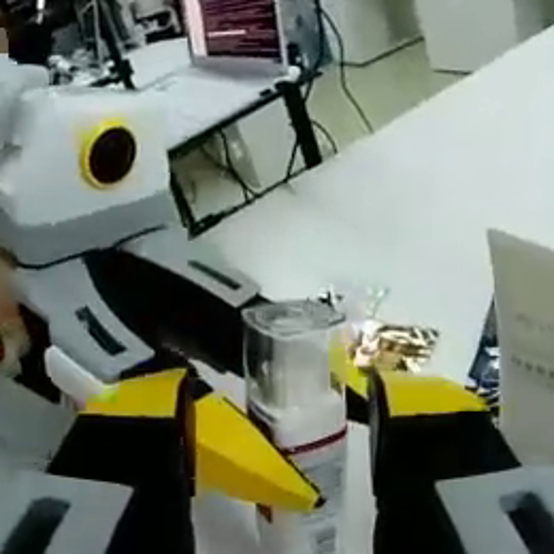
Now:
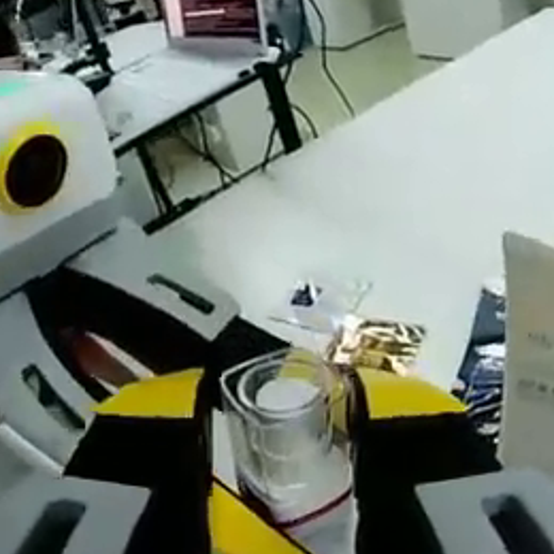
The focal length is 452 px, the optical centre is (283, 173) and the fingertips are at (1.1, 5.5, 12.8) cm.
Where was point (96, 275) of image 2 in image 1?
[145, 256]
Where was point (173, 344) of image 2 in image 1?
[205, 312]
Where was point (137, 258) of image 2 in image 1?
[178, 248]
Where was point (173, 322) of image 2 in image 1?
[207, 294]
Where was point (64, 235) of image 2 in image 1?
[126, 218]
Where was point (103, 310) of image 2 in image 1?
[148, 285]
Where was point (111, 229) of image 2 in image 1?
[157, 225]
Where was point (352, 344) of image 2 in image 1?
[371, 346]
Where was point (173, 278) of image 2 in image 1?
[207, 264]
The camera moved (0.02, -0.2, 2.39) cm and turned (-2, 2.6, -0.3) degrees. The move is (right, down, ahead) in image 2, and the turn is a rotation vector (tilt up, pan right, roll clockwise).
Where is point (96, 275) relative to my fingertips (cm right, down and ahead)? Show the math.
Same point in image 1: (145, 256)
Lens distortion: too large to triangulate
Estimated depth ≈ 14.4 cm
Right of the camera ≈ -6.4 cm
Down from the camera ≈ 3.5 cm
Offset = (right, down, depth) − fingertips = (-6.4, 3.5, 14.4) − (1.1, 5.5, 12.8) = (-7.5, -2.0, 1.6) cm
Between the fingers? no
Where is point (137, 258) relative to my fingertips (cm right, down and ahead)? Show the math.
Same point in image 1: (178, 248)
Lens distortion: too large to triangulate
Estimated depth ≈ 15.7 cm
Right of the camera ≈ -5.3 cm
Down from the camera ≈ 3.1 cm
Offset = (right, down, depth) − fingertips = (-5.3, 3.1, 15.7) − (1.1, 5.5, 12.8) = (-6.4, -2.4, 2.9) cm
Between the fingers? no
